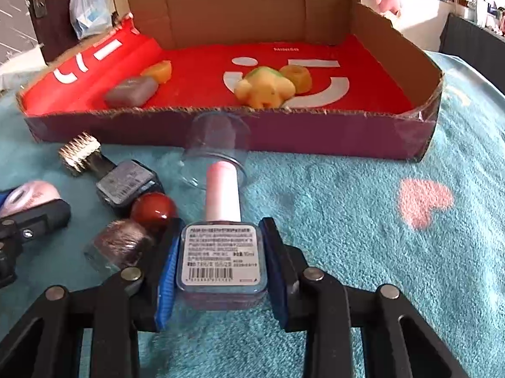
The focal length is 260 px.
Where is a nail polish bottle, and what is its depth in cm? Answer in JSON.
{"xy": [220, 260], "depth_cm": 9.4}
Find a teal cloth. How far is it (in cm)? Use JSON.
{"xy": [246, 370], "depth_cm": 8.1}
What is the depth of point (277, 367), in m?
0.08
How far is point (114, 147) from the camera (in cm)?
21.1
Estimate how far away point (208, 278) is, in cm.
8.8
